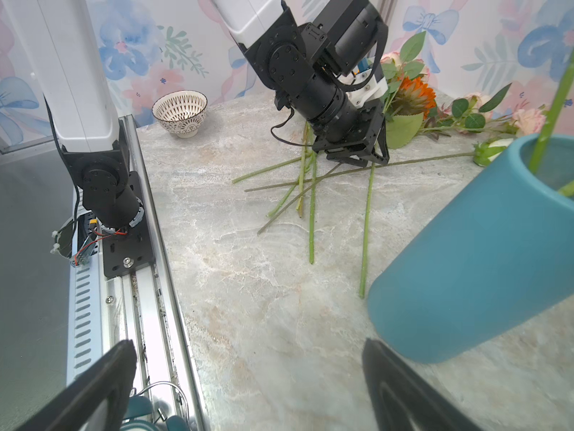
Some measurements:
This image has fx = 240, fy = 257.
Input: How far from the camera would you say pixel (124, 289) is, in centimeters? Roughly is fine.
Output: 30 cm
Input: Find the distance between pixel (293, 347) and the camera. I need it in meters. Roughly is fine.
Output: 0.29 m
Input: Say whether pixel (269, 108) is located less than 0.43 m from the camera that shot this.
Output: no
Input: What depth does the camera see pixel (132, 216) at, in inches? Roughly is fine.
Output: 14 in
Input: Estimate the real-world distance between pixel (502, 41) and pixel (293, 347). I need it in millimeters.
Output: 686 mm
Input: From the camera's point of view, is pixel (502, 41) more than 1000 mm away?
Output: no
